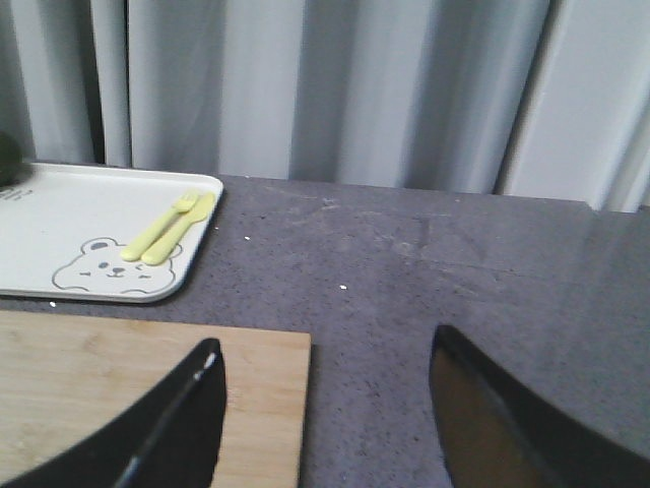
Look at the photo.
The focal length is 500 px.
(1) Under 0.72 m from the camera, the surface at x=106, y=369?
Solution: Yes.
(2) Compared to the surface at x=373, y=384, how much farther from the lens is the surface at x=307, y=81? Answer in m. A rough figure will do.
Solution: 0.27 m.
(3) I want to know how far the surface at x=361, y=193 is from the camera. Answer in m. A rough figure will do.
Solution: 0.70 m.
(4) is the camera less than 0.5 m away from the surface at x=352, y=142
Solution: No.
